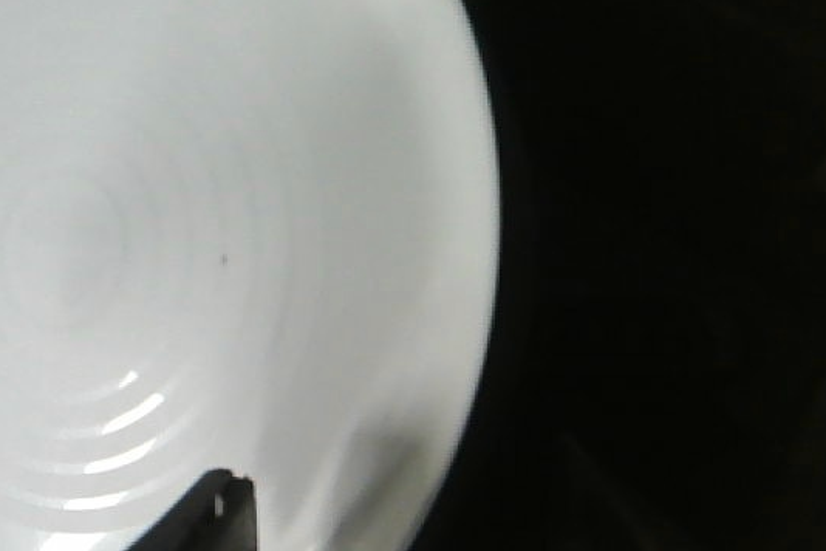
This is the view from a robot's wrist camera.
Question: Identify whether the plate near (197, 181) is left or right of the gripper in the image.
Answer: left

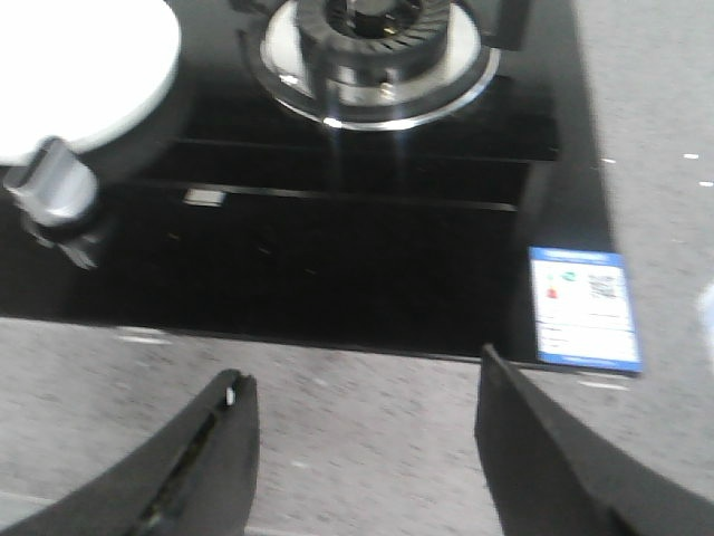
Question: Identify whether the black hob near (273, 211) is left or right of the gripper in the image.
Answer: left

